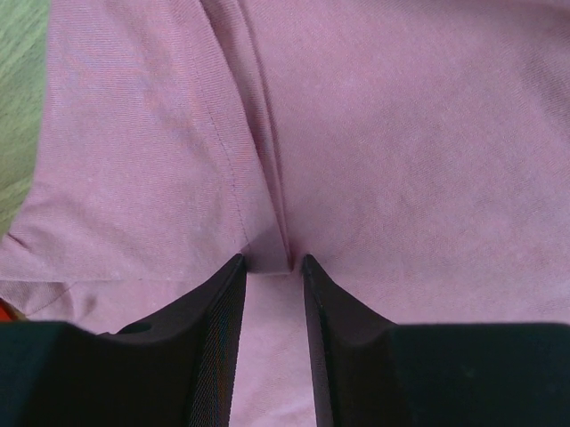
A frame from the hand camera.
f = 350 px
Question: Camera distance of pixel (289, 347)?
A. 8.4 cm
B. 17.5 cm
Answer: B.

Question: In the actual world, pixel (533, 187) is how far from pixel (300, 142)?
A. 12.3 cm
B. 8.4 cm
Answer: B.

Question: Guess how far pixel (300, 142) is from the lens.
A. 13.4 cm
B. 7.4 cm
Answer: A.

